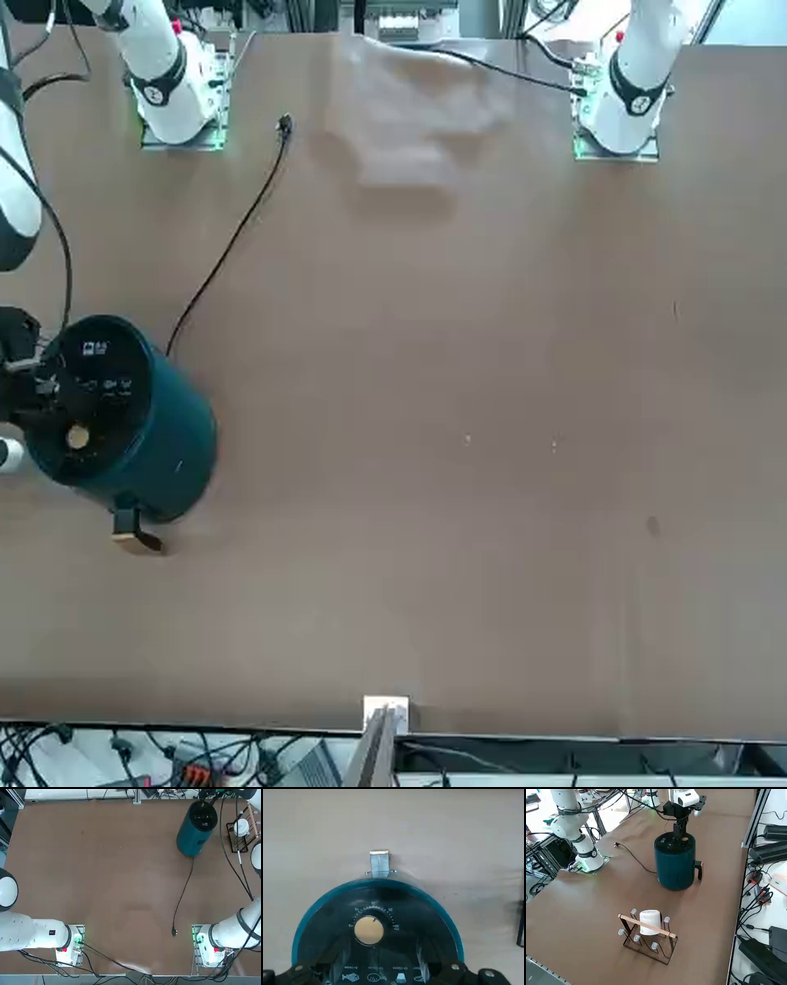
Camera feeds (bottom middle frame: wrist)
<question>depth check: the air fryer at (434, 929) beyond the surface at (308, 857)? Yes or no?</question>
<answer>No.</answer>
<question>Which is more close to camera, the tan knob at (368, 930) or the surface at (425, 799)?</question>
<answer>The tan knob at (368, 930).</answer>
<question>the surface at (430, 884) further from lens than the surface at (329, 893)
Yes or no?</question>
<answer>Yes.</answer>
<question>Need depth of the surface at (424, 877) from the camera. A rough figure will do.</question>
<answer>About 43 cm.</answer>
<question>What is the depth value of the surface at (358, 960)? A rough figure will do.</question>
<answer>About 19 cm.</answer>
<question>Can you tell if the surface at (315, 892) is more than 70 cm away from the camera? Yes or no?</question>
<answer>No.</answer>
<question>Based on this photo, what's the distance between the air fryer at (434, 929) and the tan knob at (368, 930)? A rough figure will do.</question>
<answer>About 7 cm.</answer>
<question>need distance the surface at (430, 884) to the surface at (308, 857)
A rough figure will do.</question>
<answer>About 35 cm.</answer>
